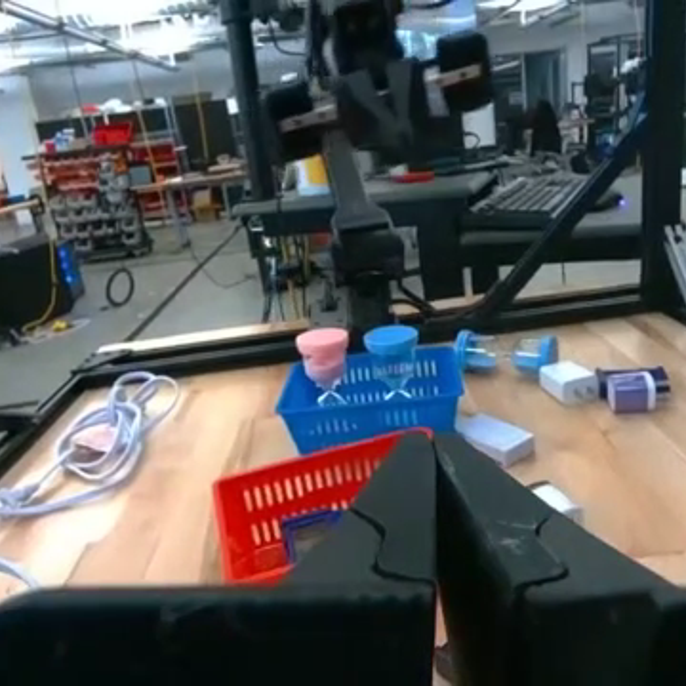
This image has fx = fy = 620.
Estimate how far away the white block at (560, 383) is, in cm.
56.6
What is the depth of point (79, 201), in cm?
467.2
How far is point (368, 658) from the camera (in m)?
0.037
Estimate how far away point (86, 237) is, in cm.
475.7
